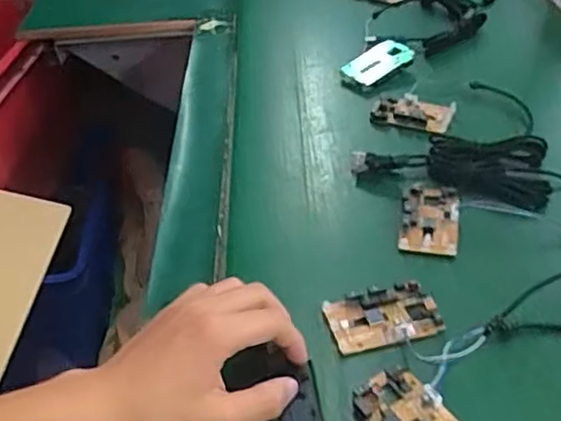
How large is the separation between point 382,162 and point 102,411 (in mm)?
345

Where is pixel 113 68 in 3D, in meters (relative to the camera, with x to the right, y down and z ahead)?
(-0.247, -0.210, 0.963)

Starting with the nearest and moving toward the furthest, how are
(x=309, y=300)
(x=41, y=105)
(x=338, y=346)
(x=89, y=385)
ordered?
(x=89, y=385), (x=338, y=346), (x=309, y=300), (x=41, y=105)

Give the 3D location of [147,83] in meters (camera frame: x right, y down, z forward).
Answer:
(-0.202, -0.194, 0.996)

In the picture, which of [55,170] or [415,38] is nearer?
[415,38]

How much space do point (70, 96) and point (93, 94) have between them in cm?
4.5

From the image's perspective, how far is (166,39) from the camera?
91.2 centimetres

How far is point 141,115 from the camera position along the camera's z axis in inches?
53.57

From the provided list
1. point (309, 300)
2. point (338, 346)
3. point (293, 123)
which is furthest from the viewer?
point (293, 123)

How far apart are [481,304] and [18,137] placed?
93.2 cm

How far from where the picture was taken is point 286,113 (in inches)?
27.46

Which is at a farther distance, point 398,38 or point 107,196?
point 107,196

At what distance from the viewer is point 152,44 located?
0.92m

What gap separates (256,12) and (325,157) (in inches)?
14.56

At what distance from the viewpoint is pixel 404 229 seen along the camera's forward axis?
543mm

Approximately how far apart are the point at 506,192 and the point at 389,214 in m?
0.10

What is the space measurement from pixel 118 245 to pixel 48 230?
69.7cm

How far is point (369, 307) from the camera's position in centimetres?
48.2

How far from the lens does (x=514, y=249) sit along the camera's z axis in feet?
1.77

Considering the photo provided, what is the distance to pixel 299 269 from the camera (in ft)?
1.75

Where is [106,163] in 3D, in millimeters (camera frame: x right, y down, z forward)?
(-366, -98, 1370)

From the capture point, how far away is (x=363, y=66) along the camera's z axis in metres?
0.76

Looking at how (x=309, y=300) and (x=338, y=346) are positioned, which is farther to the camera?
(x=309, y=300)
